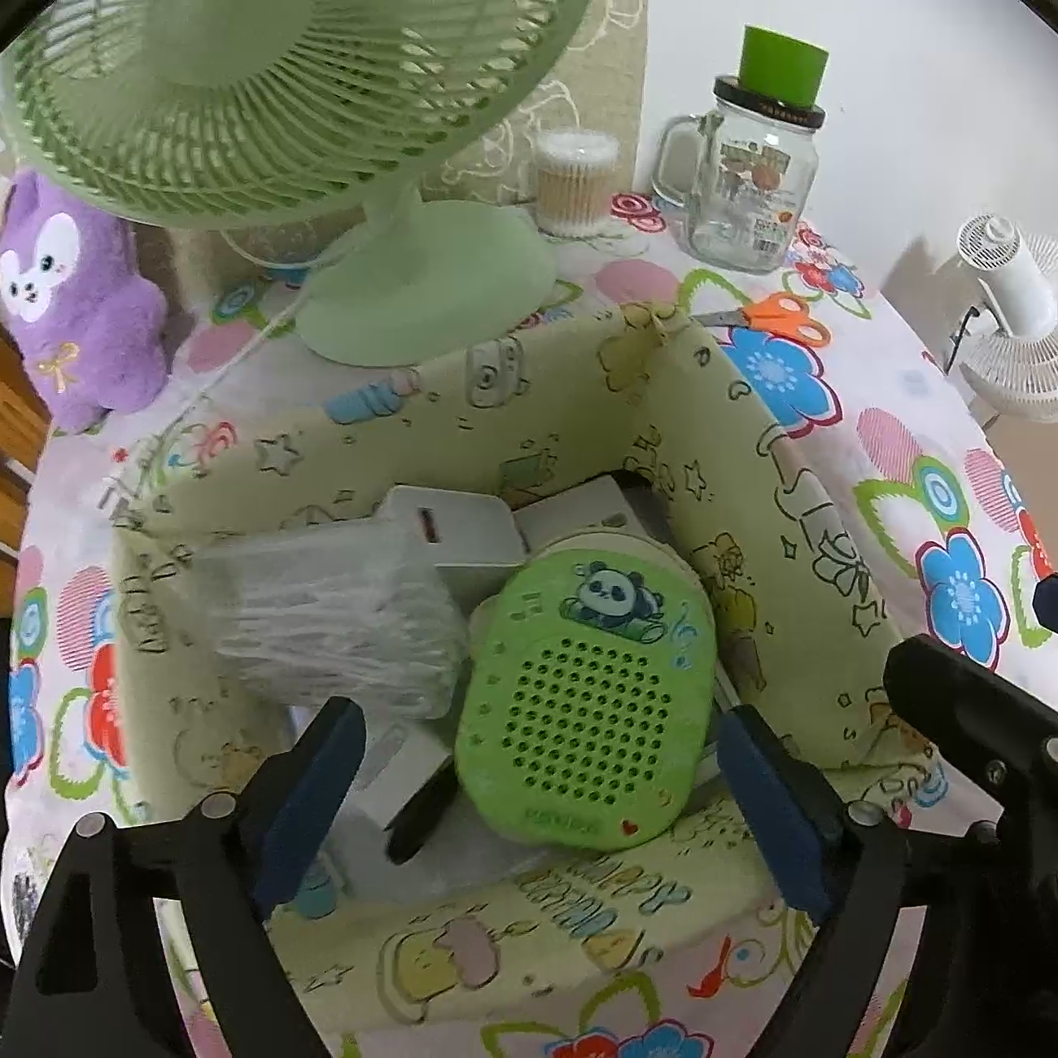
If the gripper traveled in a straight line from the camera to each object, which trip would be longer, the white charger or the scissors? the scissors
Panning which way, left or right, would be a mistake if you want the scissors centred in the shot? left
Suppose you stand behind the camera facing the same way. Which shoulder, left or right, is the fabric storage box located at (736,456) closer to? right
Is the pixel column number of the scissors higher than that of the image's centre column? yes
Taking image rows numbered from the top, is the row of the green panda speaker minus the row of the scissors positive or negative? positive
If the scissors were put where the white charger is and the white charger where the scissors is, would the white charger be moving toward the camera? no
